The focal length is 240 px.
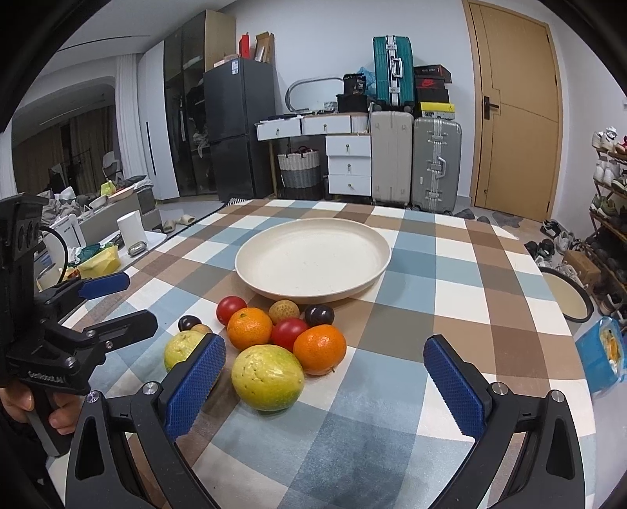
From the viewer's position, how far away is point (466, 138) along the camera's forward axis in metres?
2.073

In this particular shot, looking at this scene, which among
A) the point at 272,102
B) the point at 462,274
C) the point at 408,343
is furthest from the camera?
the point at 272,102

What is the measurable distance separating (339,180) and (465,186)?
1.504 metres

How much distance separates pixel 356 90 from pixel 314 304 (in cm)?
264.6

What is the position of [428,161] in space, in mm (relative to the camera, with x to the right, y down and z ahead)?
(1016, -1059, 2022)

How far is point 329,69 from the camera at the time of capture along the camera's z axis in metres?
2.228

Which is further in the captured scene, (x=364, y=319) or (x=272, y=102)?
(x=272, y=102)

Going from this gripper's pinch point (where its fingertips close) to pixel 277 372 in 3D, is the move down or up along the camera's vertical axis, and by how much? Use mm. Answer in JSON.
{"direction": "down", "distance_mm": 29}

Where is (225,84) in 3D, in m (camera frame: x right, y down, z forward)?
(-1.148, -2.155, 1.981)

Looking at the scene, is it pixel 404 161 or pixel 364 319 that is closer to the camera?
pixel 364 319

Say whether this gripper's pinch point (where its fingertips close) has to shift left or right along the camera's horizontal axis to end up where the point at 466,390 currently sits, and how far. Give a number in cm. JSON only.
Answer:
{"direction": "right", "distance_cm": 4.7}

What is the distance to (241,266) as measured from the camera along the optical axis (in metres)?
0.303

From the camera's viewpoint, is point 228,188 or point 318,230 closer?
point 318,230

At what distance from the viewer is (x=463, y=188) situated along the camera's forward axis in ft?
7.828

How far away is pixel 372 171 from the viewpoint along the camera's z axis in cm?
226.5

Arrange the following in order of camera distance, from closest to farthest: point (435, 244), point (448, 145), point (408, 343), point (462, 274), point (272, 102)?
1. point (408, 343)
2. point (462, 274)
3. point (435, 244)
4. point (448, 145)
5. point (272, 102)

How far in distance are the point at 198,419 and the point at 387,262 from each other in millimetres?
254

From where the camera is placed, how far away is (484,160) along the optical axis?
82.83 inches

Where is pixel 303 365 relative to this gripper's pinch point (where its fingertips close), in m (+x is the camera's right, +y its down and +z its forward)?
(-0.017, 0.035, 0.041)

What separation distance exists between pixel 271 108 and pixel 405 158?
1827mm

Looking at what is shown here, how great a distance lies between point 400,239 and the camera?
391 millimetres

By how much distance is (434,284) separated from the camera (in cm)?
28.0

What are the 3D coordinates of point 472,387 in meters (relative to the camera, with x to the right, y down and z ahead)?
(0.050, 0.040, 0.063)

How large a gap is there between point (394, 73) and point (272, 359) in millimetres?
2821

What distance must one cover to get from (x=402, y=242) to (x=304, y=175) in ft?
7.457

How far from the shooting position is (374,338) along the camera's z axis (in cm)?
21.7

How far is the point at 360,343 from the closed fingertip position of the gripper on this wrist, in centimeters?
9.5
